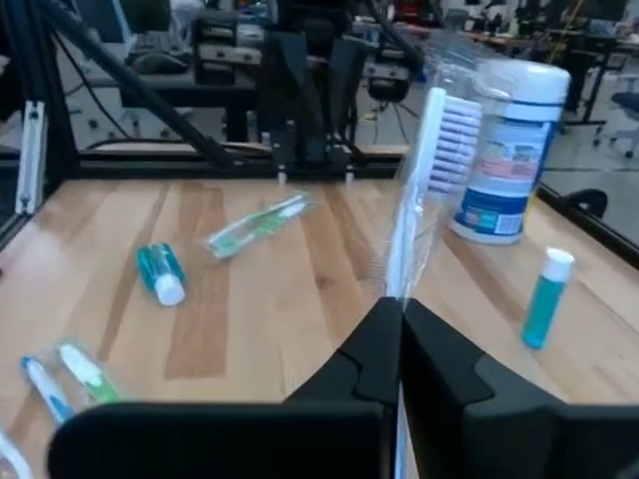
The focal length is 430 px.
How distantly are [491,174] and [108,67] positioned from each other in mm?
510

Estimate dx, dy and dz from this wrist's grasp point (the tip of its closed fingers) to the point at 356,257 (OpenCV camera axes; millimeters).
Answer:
(24, 2, 398)

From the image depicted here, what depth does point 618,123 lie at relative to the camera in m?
4.432

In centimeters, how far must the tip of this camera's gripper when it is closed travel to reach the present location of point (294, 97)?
26.1

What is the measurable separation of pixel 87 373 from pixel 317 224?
31.6 cm

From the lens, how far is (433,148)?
114 mm

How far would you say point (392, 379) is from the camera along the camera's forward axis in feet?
0.212

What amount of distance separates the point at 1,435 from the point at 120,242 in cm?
25.0

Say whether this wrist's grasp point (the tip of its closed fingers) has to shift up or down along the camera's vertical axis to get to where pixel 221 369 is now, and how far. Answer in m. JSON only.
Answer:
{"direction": "down", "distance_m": 0.084}

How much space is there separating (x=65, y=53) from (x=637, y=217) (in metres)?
3.322

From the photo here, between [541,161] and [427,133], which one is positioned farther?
[541,161]

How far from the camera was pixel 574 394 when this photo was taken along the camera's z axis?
0.334 meters

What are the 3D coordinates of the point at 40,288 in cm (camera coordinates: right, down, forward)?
(-26.2, 4.6, 43.0)

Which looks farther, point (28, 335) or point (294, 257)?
point (294, 257)

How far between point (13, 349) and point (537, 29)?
5.444 metres

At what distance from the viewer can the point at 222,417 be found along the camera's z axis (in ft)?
0.118

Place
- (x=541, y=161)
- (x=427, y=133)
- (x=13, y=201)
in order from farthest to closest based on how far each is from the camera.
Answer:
(x=13, y=201) > (x=541, y=161) > (x=427, y=133)

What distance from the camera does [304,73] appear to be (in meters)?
0.321

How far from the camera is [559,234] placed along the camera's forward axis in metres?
0.580

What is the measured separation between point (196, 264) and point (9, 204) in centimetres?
28.1

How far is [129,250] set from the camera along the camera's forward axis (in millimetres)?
494

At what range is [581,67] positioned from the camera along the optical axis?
439.1 centimetres

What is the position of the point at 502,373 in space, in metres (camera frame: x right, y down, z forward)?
(0.028, 0.021, 0.065)

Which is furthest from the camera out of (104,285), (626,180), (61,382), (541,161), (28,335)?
(626,180)

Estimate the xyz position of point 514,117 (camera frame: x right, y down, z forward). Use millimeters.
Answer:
(218, -136, 465)

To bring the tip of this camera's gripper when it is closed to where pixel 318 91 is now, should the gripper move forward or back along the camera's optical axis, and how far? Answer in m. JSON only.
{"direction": "forward", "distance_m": 0.237}
